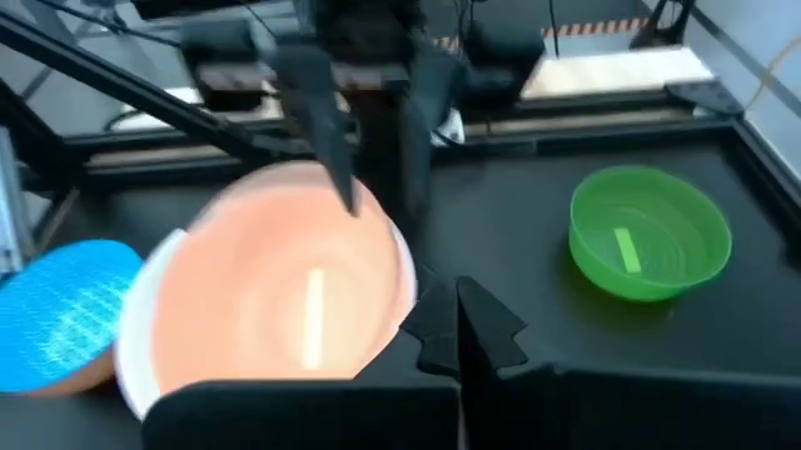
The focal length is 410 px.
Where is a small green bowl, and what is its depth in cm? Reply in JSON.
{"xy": [648, 226], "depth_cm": 37.3}
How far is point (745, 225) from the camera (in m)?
0.372
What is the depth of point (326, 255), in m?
0.320
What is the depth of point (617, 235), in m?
0.372
